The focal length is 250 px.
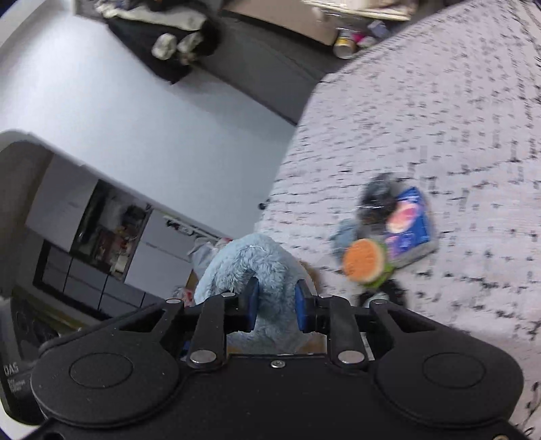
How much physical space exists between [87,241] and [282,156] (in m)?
2.36

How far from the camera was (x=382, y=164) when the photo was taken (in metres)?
0.32

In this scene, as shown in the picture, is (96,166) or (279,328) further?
(96,166)

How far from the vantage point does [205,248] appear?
1.60m

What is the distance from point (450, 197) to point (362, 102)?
0.30 m

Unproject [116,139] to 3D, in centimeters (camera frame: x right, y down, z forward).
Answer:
(-91.0, -47.3, 115.4)

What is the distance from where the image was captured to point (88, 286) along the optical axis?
2.31 meters

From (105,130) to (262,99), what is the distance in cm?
102.5

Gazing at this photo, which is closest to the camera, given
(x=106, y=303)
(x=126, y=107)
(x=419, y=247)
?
(x=419, y=247)

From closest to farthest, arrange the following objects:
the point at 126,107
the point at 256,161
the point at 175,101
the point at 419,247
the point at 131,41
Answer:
the point at 419,247, the point at 131,41, the point at 126,107, the point at 175,101, the point at 256,161

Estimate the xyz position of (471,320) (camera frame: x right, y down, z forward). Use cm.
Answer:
(14.9, 7.5, 14.3)

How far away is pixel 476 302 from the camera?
0.14m

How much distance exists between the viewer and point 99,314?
234.4 centimetres

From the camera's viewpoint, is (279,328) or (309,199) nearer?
(279,328)

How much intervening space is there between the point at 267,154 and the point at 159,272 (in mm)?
1638

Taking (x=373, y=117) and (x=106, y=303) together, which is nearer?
(x=373, y=117)

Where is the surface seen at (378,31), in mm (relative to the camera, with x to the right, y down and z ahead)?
(279, -536, 517)

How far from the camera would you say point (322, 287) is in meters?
0.34

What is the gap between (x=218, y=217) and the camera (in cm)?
146.7

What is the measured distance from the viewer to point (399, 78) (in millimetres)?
352

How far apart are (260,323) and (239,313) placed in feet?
0.15

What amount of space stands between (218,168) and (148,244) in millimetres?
1350

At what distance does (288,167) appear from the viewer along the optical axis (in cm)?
58.5
